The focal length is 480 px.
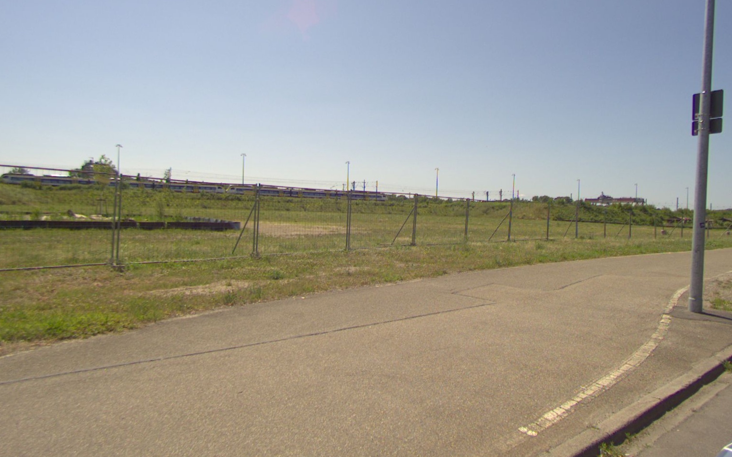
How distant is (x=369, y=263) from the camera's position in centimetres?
1179

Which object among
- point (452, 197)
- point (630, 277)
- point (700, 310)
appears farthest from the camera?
point (452, 197)

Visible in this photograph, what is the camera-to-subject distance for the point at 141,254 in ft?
38.8

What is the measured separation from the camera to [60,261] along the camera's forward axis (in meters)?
10.1

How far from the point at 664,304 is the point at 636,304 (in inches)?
20.2

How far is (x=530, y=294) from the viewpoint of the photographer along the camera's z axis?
27.5 ft

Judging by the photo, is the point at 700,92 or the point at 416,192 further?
the point at 416,192

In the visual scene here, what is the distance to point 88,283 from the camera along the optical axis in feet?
26.9

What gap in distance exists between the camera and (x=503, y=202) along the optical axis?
21.2 metres

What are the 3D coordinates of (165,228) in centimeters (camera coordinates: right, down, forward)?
(-1119, -3, 2644)

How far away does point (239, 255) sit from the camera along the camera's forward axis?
12775 millimetres

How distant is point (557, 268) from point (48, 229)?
23143mm

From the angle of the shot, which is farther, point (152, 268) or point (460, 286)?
point (152, 268)

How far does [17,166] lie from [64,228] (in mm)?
17678

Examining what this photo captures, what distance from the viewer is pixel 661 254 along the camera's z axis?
17.9m

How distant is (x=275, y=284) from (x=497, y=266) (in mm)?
6060

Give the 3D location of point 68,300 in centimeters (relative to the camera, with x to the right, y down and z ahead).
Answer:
(-405, 94, 643)

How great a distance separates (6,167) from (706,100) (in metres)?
11.8

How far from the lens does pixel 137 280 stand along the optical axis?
8.76 metres

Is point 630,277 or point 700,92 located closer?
point 700,92

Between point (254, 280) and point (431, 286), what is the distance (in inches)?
130

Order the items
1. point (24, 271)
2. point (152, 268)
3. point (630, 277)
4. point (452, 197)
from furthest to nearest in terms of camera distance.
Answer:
point (452, 197) > point (630, 277) > point (152, 268) > point (24, 271)

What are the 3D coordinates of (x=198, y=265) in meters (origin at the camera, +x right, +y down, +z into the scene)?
(-3.76, 0.79, 10.60)
